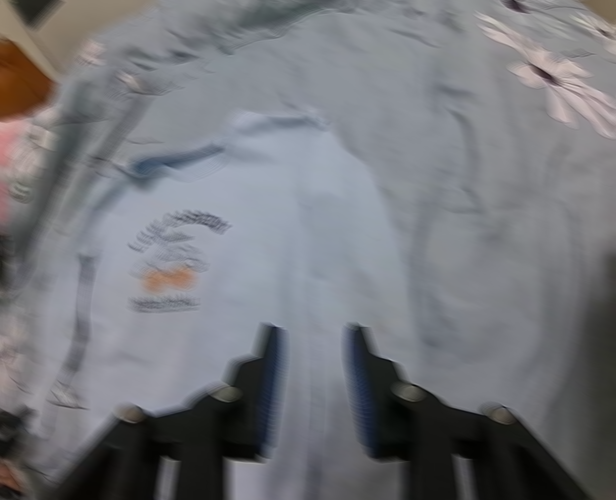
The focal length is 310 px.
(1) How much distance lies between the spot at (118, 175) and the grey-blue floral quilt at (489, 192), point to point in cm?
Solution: About 46.4 cm
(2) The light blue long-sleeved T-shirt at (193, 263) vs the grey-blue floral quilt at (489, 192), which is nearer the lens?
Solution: The grey-blue floral quilt
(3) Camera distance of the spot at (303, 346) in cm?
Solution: About 22.0 cm
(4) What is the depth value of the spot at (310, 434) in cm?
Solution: About 19.5 cm
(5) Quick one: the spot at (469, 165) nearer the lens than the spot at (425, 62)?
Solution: Yes
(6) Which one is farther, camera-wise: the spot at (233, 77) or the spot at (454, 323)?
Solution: The spot at (233, 77)
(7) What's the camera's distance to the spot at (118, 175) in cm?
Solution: About 38.7 cm
